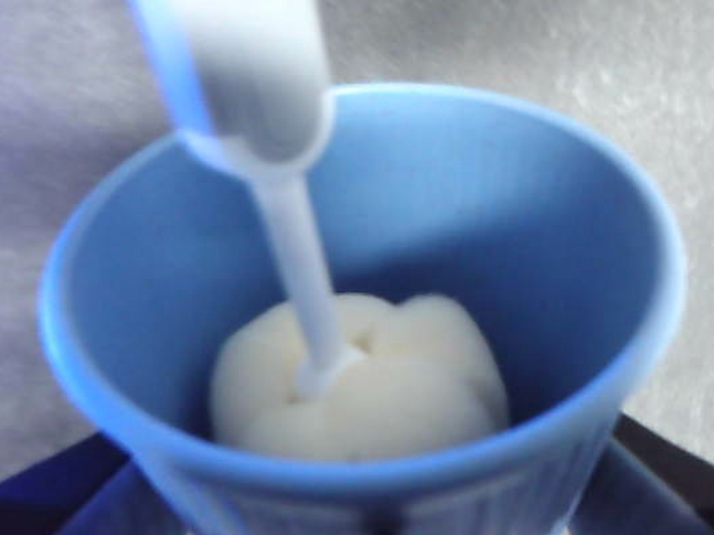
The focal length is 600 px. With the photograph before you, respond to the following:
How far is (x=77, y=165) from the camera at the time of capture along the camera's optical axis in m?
0.135

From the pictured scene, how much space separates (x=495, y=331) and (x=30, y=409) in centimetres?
10.9

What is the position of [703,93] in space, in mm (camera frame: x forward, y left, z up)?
(279, -162, 82)

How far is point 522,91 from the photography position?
0.685 feet

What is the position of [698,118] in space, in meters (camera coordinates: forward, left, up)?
(0.283, -0.162, 0.071)

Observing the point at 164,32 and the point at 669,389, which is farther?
the point at 669,389

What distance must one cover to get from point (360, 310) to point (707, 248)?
286mm

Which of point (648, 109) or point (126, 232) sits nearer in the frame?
point (126, 232)

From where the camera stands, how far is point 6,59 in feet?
0.400

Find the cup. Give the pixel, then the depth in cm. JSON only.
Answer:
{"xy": [475, 215], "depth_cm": 11.1}

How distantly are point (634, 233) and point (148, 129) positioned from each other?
0.109 meters

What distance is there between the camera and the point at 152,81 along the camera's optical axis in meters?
0.139

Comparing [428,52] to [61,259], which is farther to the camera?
[428,52]

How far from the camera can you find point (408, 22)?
174 mm

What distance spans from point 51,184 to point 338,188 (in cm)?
6.5

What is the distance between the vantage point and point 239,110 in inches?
3.73

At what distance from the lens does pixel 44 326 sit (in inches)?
2.63

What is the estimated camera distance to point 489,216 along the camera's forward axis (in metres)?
0.109
